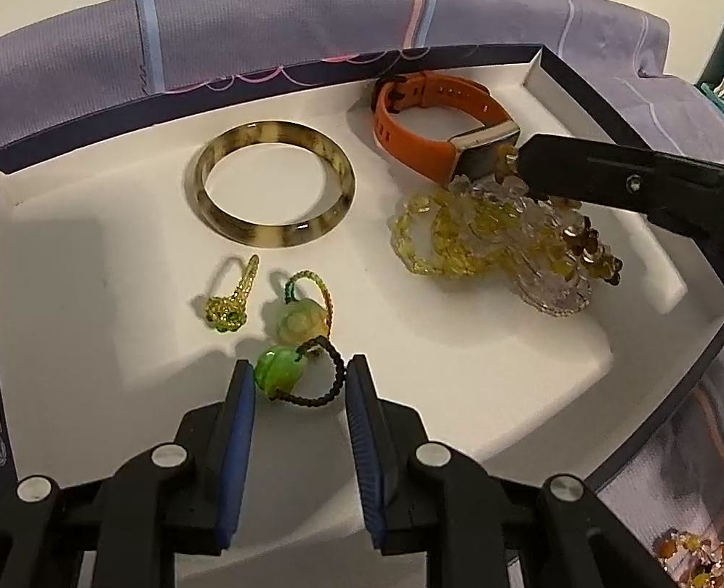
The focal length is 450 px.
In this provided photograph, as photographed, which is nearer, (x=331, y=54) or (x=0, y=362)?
(x=0, y=362)

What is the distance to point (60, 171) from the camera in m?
0.142

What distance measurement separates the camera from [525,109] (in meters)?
0.234

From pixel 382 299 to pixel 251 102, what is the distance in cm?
9.8

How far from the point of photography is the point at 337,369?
13.5 centimetres

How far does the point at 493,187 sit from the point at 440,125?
0.060 meters

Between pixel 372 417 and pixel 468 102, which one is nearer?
pixel 372 417

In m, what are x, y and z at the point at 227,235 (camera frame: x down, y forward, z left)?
(-0.021, 0.151, 0.047)

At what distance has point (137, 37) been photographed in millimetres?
177

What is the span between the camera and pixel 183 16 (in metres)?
0.183

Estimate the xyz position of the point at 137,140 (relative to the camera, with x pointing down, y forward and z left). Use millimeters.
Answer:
(-61, 154, 89)

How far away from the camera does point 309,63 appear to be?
0.171m

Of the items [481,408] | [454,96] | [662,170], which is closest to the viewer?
[662,170]

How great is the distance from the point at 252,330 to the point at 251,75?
104mm

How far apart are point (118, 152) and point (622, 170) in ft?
0.584

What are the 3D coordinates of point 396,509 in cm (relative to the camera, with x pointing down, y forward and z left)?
(3.9, 7.5, -0.7)

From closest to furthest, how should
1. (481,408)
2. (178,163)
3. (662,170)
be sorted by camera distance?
(662,170) → (481,408) → (178,163)

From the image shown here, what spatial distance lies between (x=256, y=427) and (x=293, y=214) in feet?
0.259

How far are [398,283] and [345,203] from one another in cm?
3.6

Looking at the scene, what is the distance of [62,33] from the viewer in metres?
0.157

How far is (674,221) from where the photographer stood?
101mm

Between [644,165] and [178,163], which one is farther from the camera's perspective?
[178,163]

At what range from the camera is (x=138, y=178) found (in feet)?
0.513
